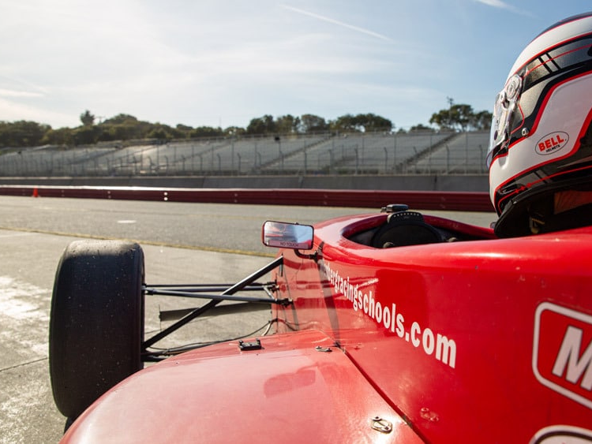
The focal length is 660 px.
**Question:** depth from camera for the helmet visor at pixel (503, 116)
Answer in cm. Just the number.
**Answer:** 140.2

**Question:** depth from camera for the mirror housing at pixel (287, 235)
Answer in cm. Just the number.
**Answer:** 178.3

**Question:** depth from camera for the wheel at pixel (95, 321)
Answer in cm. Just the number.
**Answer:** 173.9

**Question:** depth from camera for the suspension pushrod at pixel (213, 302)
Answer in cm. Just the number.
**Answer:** 213.3

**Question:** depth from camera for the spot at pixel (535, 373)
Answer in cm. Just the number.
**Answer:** 88.5

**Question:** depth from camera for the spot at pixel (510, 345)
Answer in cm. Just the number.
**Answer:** 92.5

